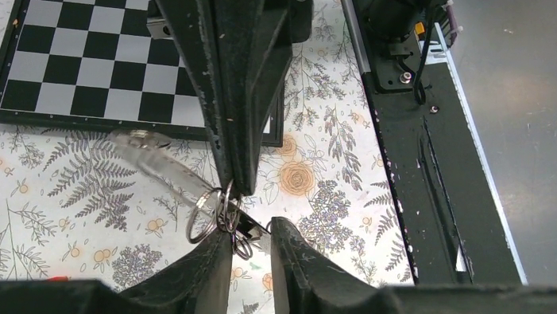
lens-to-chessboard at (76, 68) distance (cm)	37.5
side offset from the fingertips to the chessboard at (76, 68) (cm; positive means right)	-19.7
